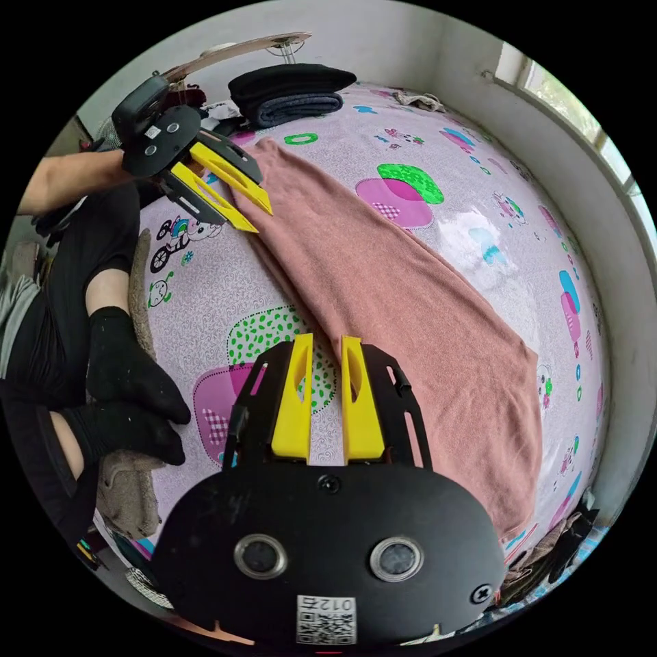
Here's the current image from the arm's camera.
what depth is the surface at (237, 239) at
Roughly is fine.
11 inches

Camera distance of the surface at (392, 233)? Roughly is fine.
10 inches

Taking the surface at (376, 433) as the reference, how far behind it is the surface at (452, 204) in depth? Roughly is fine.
10 inches

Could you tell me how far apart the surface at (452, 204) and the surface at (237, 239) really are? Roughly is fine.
17 inches

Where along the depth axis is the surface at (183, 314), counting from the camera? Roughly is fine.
10 inches

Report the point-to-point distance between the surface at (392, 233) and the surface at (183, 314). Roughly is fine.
14 inches

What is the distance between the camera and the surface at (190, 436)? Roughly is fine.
9 inches

